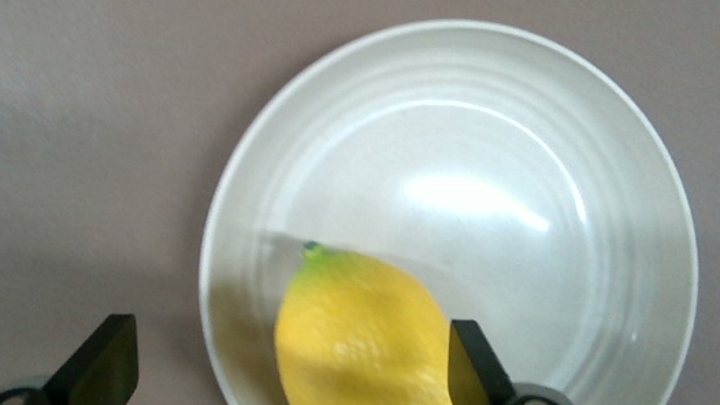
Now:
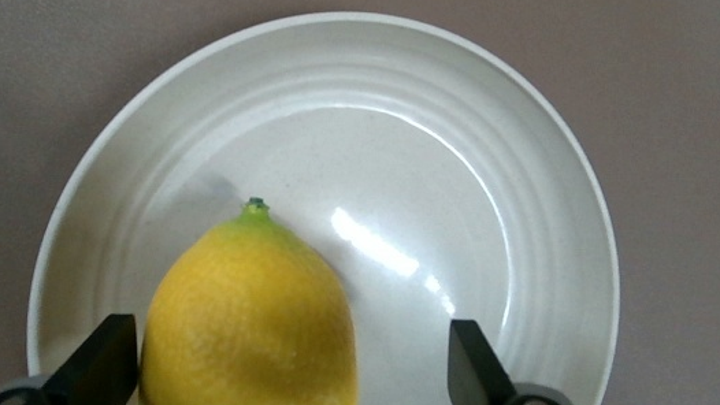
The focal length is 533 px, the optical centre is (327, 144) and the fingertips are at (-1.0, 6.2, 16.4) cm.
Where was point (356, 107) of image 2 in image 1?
[387, 111]
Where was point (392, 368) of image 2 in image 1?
[507, 307]
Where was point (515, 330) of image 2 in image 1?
[599, 231]
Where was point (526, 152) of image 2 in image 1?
[543, 83]
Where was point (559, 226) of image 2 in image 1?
[598, 130]
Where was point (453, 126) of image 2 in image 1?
[472, 88]
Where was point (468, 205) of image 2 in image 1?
[514, 147]
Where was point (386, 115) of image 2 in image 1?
[415, 107]
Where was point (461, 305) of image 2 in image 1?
[545, 229]
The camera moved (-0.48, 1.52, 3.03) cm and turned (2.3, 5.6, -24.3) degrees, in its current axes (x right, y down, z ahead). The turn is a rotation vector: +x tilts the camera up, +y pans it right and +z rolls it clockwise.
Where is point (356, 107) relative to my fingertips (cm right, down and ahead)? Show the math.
Match in image 1: (387, 111)
Lens distortion: small
Without the rotation = (387, 111) rotated by (-2.3, -5.6, 24.3) degrees = (340, 149)
Disparity in y = 149 − 107 = 42 px
Pixels from centre = 149 − 144 = 5 px
Depth = (focal length × move down − pixels from centre × move ahead) ÷ disparity = (533 × 1.52 − 5 × 3.03) ÷ 42 = (810.16 − 15.15) ÷ 42 = 795.01 ÷ 42 = 18.9 cm
Right of the camera = (x − centre x) × depth ÷ focal length = (356 − 327) × 18.9 ÷ 533 = 1.0 cm
Down from the camera = (y − centre y) × depth ÷ focal length = (107 − 144) × 18.9 ÷ 533 = -1.3 cm
Offset = (right, down, depth) − fingertips = (1.0, -1.3, 18.9) − (-1.0, 6.2, 16.4) = (2.0, -7.5, 2.5) cm
Between the fingers? no
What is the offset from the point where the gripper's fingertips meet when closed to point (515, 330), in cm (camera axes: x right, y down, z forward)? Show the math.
Match in image 1: (599, 231)
Lens distortion: small
Without the rotation = (599, 231) rotated by (-2.3, -5.6, 24.3) degrees = (479, 340)
Disparity in x = 479 − 515 = -36 px
Pixels from centre = 479 − 327 = 152 px
Depth = (focal length × move right − pixels from centre × move ahead) ÷ disparity = (533 × (-0.48) − 152 × 3.03) ÷ (-36) = (-255.84 − 460.56) ÷ (-36) = -716.4 ÷ (-36) = 19.9 cm
Right of the camera = (x − centre x) × depth ÷ focal length = (515 − 327) × 19.9 ÷ 533 = 7.0 cm
Down from the camera = (y − centre y) × depth ÷ focal length = (330 − 144) × 19.9 ÷ 533 = 6.9 cm
Offset = (right, down, depth) − fingertips = (7.0, 6.9, 19.9) − (-1.0, 6.2, 16.4) = (8.0, 0.7, 3.5) cm
Between the fingers? no
